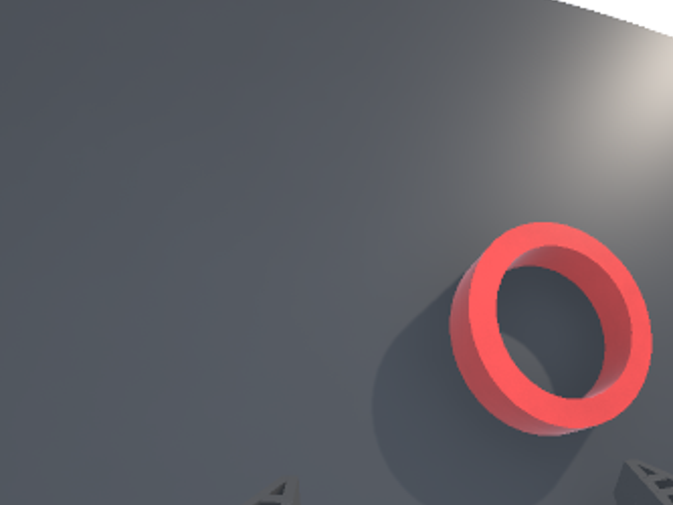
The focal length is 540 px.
Estimate the distance between the fingertips and the roll of tape seen at column 611, row 310. Roughly is fine.

17 centimeters

how far to the surface at column 304, row 116 from gripper tips in each direction
Roughly is fine.

left: 6 centimeters, then up: 7 centimeters, then forward: 20 centimeters

Moving forward 4 centimeters along where it's aimed, does the hand stay short of the surface at column 140, row 346?

yes

